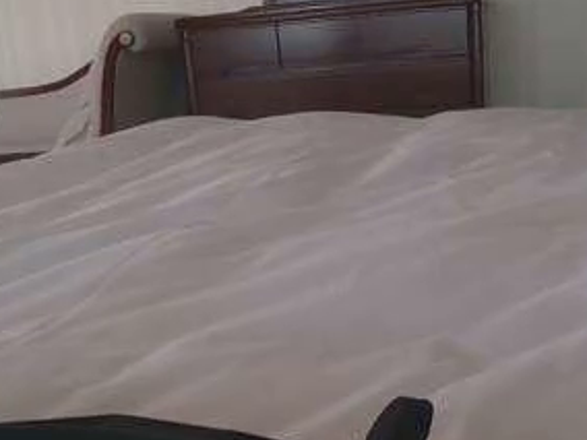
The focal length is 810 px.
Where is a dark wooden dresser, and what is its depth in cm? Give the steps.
Position in the image: (402, 54)
Edge pixels: (186, 64), (481, 51)
Span in pixels = √((481 − 186)² + (64 − 51)²) = 295 px
Physical span ≈ 113.3 cm
Distance = focal length × physical span ÷ span in pixels = 810 × 113.3 ÷ 295 = 311.1 cm
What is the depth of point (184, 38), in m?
3.119
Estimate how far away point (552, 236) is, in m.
0.626
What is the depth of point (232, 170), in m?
0.982
